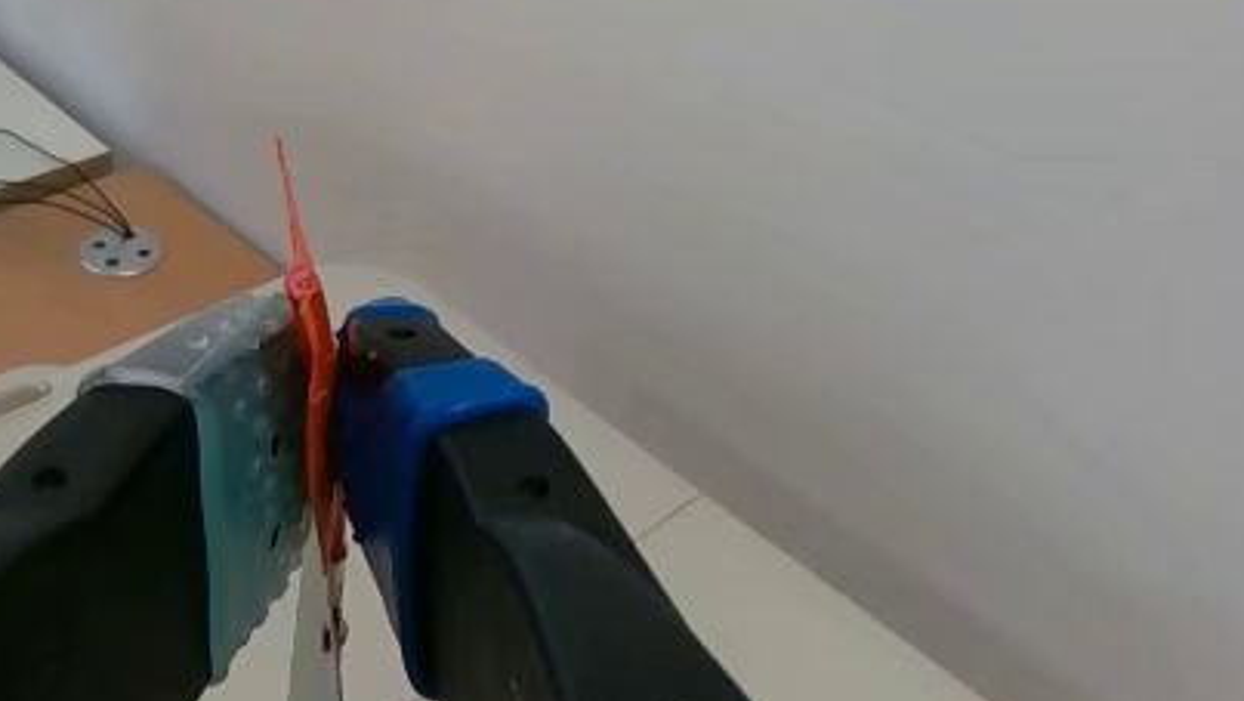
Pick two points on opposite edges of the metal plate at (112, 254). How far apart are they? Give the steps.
True span ≈ 7.1 cm
Edge pixels: (81, 253), (162, 253)
Span in the image = 162 - 81 = 81 px
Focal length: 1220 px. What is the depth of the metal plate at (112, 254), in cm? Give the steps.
Depth = focal length × true span / span in the image = 1220 × 7.1 / 81 = 106.9 cm
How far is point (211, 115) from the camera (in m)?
1.087
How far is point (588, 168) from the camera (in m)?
0.777
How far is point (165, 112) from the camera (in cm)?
114.5
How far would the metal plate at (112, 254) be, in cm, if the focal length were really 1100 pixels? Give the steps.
Depth = focal length × true span / span in the image = 1100 × 7.1 / 81 = 96.4 cm
